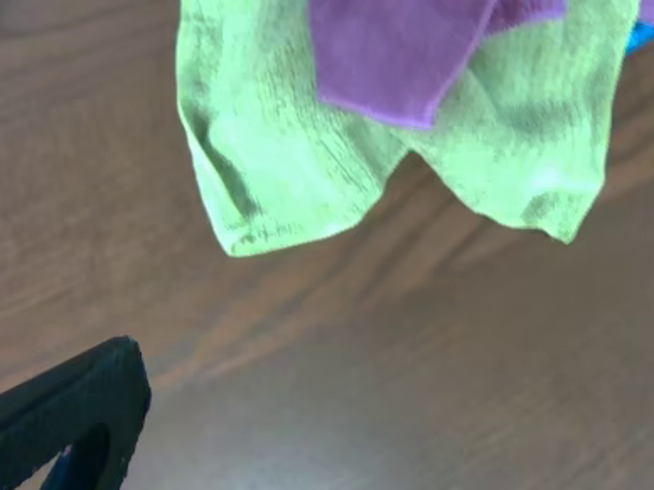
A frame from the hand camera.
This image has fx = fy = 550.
### Measured only along the gripper's pointing direction, how far away from the fingertips is the green cloth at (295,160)?
Around 19.6 cm

### What left-right shift would put the TCP in line with the green cloth?
5.9 cm left

